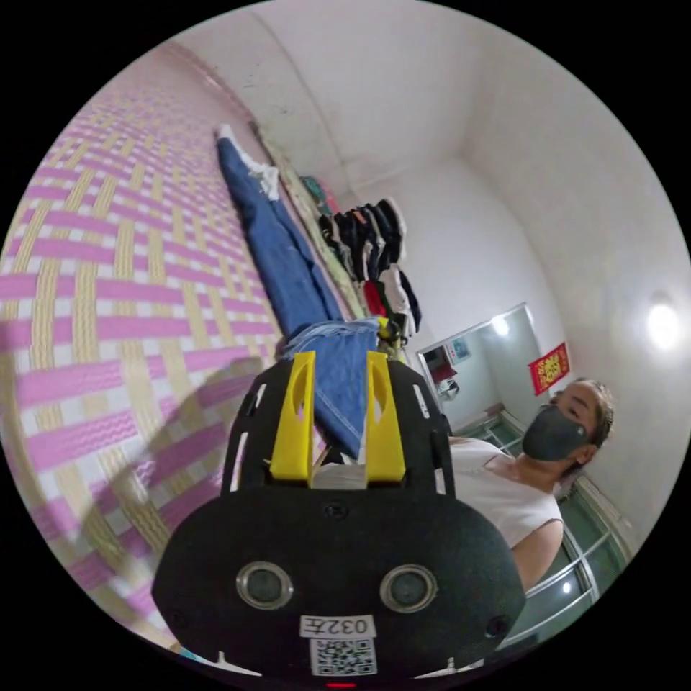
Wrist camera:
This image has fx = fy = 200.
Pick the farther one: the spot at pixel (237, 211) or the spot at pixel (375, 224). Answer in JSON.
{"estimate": "spot at pixel (375, 224)"}

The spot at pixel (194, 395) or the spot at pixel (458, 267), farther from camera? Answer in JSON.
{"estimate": "spot at pixel (458, 267)"}

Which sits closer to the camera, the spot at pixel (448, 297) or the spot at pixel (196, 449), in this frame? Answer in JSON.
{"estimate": "spot at pixel (196, 449)"}

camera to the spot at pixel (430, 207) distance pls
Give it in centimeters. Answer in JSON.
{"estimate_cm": 205.5}

